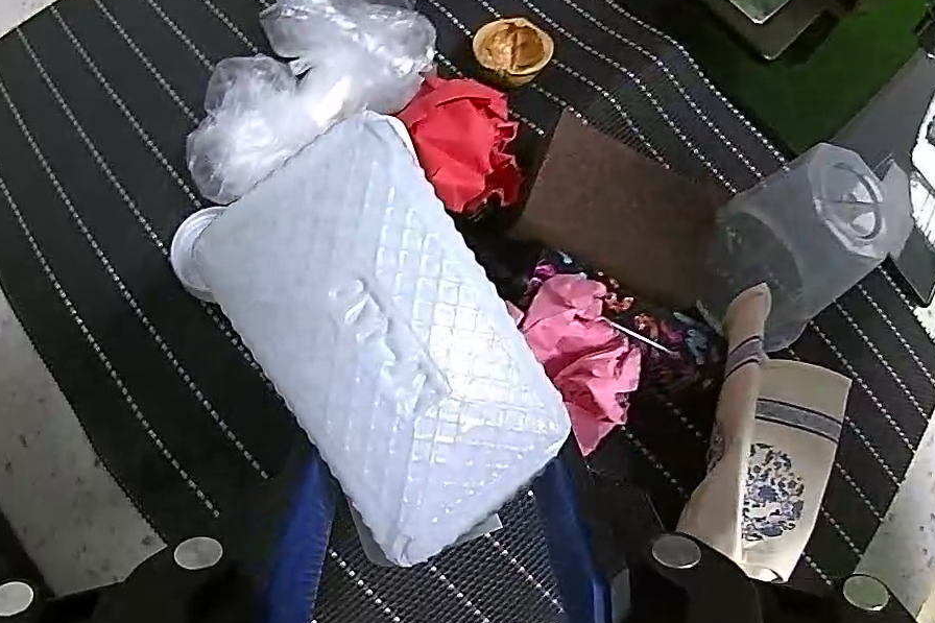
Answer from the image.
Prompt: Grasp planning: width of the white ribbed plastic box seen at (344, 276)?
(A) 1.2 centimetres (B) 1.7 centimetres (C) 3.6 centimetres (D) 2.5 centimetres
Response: C

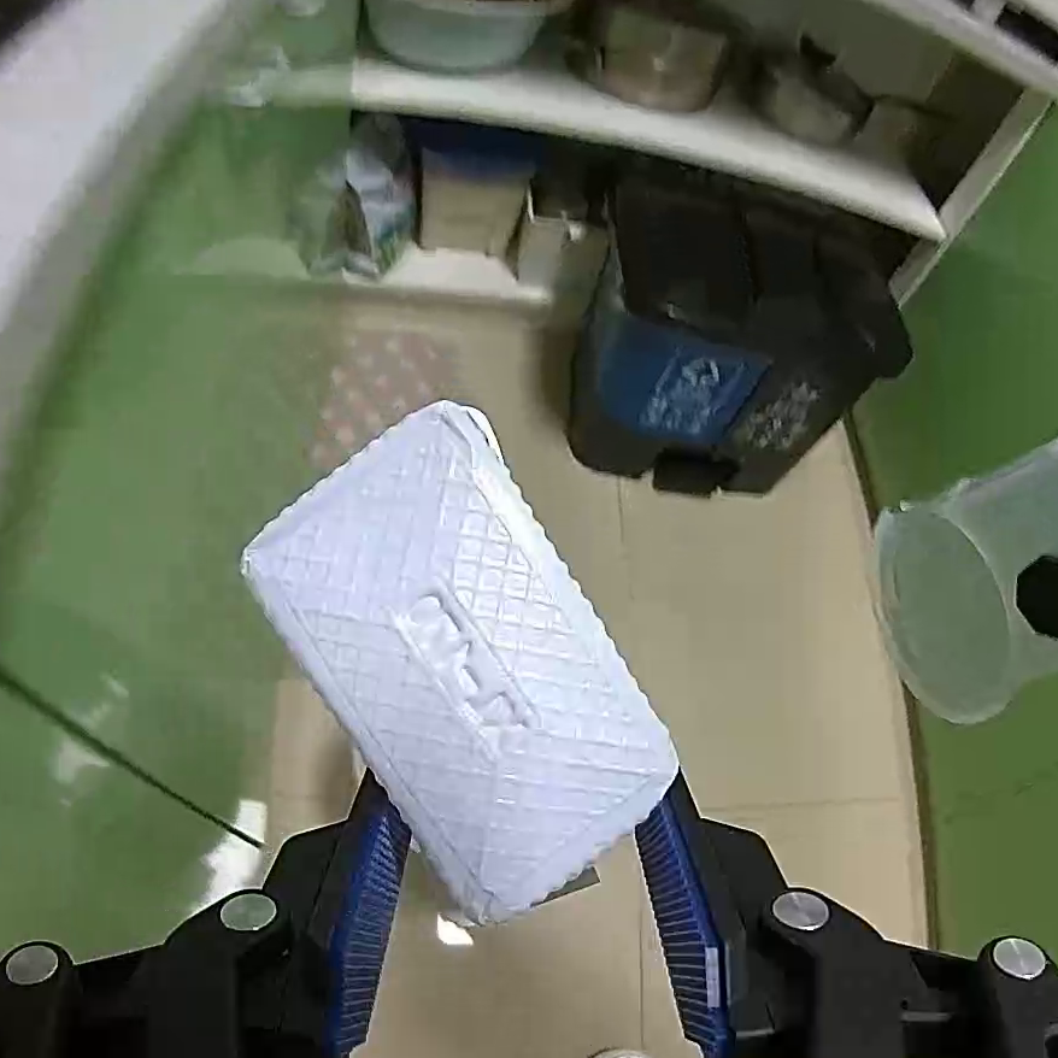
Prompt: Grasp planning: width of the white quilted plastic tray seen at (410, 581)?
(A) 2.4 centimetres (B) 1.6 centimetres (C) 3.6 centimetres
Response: C

